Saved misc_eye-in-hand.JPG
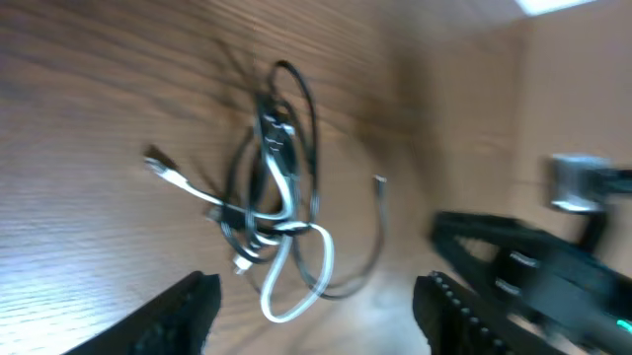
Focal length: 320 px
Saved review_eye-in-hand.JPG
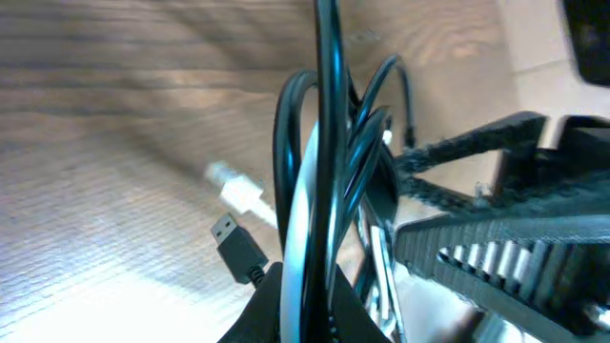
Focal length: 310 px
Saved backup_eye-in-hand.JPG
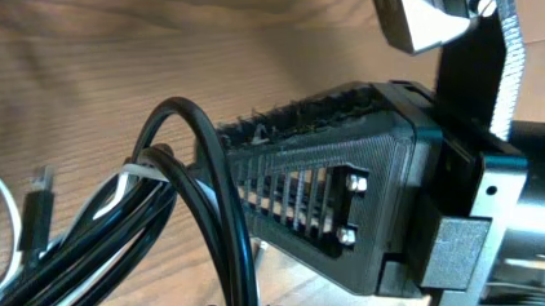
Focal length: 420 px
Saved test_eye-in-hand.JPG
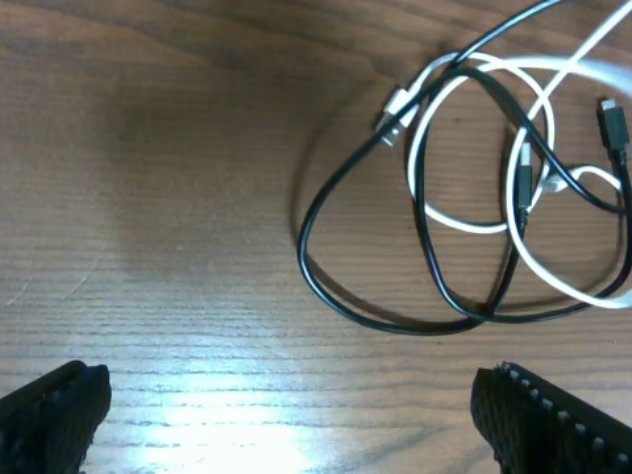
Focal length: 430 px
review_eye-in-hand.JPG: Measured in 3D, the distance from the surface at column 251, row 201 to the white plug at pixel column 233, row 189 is 2 centimetres.
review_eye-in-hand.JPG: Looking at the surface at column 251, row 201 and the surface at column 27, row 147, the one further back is the surface at column 251, row 201.
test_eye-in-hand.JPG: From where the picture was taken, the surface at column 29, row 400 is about 7 centimetres away.
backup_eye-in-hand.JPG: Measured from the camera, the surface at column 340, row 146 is 13 centimetres away.
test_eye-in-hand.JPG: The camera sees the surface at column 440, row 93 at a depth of 22 centimetres.
